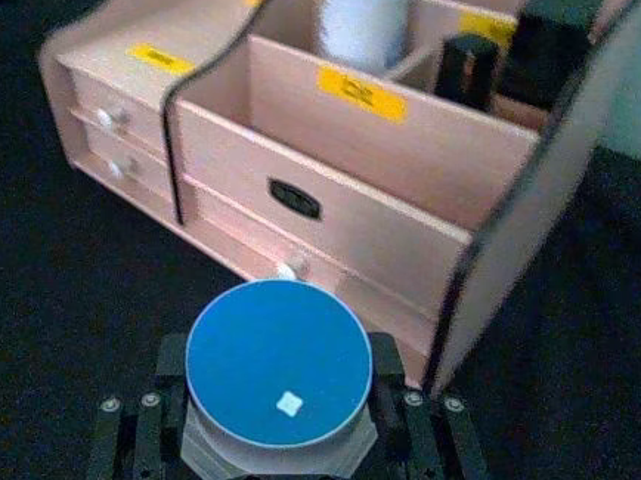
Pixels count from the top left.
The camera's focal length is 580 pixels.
Input: width check, the blue lid vs 7 cm: is it wider
Yes or no?
Output: No.
